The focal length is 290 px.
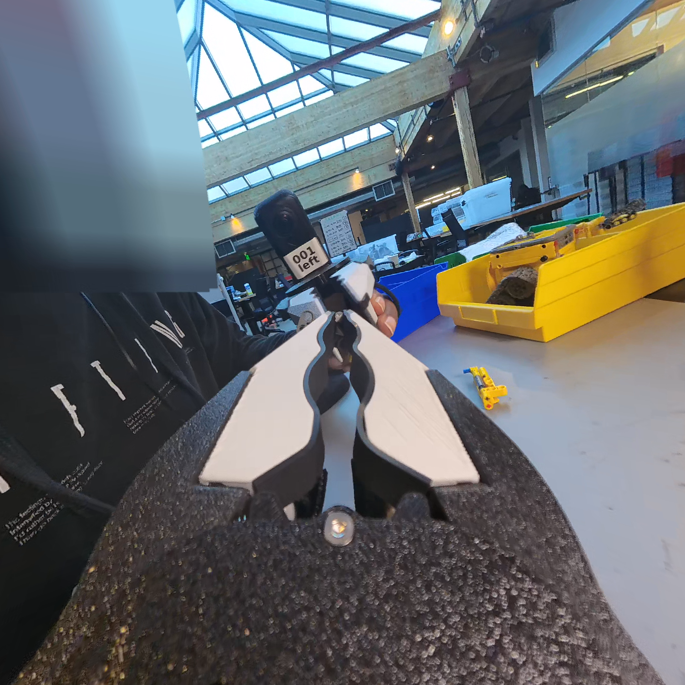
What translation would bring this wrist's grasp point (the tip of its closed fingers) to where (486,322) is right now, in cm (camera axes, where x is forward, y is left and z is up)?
(27.9, -21.7, 1.5)

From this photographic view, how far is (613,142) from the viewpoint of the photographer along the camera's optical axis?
404.0cm

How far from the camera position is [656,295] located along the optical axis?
0.395 meters

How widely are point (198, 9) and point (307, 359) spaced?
652.7 centimetres

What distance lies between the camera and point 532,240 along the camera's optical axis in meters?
0.420

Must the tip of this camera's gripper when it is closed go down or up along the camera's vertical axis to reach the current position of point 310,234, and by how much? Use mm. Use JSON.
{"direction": "up", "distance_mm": 93}

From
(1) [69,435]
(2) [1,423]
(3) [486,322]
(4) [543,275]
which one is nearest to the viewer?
(2) [1,423]

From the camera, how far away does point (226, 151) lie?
4.695 m

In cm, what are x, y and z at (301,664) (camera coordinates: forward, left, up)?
(3.8, 0.5, -4.2)

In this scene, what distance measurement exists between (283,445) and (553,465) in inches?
8.60

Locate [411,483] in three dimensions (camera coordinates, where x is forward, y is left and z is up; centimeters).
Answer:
(6.5, -1.6, -3.2)

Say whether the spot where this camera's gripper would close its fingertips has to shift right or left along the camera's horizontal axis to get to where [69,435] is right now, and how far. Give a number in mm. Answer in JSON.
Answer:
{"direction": "left", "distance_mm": 164}

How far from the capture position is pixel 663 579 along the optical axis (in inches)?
5.13

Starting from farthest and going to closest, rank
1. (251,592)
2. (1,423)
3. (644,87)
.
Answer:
(644,87)
(1,423)
(251,592)

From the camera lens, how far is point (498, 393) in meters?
0.282

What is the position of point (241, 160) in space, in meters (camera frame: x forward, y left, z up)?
(4.727, 1.664, 3.002)

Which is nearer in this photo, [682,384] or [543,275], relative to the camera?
[682,384]

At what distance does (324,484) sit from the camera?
0.256m

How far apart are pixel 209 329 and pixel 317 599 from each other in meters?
0.399

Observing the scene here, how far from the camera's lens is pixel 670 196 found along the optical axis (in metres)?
3.683

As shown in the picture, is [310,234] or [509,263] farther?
[509,263]

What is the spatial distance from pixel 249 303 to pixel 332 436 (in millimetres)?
4716

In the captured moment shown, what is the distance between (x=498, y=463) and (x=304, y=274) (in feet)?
0.895

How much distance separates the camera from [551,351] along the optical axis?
0.345m

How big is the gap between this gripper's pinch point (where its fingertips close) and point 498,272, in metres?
0.434

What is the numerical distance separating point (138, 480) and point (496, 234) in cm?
83.6

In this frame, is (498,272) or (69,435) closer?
(69,435)
